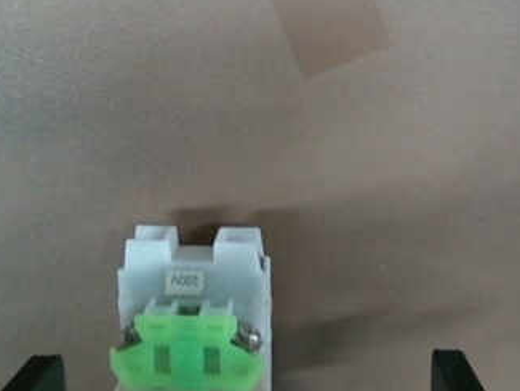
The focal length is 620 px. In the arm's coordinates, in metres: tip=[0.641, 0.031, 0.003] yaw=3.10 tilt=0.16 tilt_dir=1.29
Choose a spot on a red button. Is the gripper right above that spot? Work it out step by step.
Red button: pixel (188, 354)
Spot straight below the gripper: (252, 365)
Offset right in the image ~ -0.014 m
Offset up in the image ~ 0.013 m
Image right, in the arm's axes = (cos(yaw), sin(yaw)) = (cos(3.10), sin(3.10)) = (-0.999, 0.042)
Image up, in the arm's axes = (-sin(yaw), cos(yaw)) = (-0.042, -0.999)
Move = offset right * image right + offset up * image up = -0.014 * (-0.999, 0.042) + 0.013 * (-0.042, -0.999) = (0.013, -0.014) m
New position = tip + move = (0.641, 0.031) + (0.013, -0.014) = (0.654, 0.017) m
Length of the move = sqrt(0.013**2 + (-0.014)**2) = 0.019 m
Lined up (within 0.02 m)? 0.019 < 0.02, so yes
